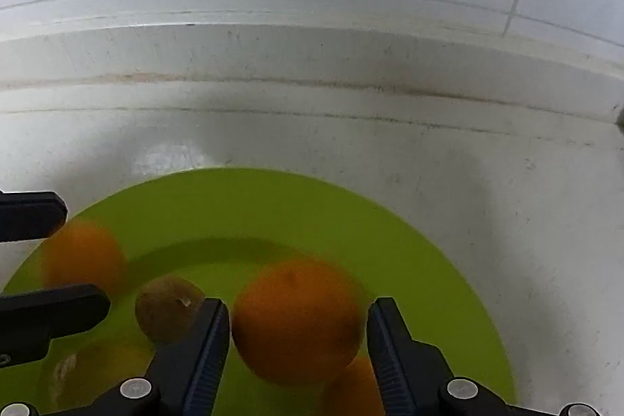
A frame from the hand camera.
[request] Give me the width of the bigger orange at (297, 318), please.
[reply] 0.037 meters
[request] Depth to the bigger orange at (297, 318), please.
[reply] 0.107 meters
